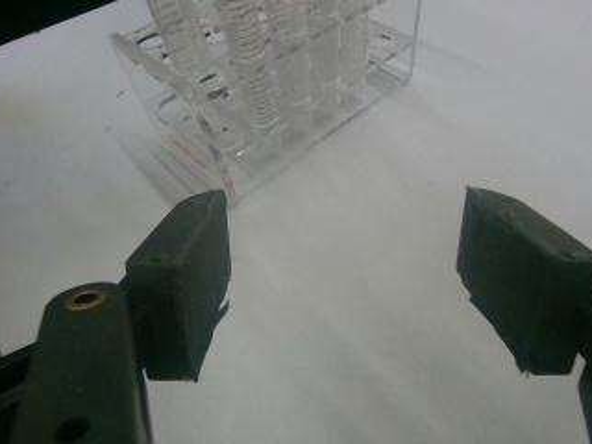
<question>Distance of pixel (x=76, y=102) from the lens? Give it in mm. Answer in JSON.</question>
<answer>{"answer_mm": 305}</answer>
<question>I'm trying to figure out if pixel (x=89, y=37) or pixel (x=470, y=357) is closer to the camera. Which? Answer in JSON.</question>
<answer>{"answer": "pixel (x=470, y=357)"}</answer>
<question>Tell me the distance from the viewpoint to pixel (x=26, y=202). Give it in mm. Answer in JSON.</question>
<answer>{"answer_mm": 248}</answer>
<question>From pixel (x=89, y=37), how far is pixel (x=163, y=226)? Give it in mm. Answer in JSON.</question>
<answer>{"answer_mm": 359}</answer>
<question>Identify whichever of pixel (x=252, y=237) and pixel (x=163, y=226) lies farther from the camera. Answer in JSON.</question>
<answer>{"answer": "pixel (x=252, y=237)"}</answer>
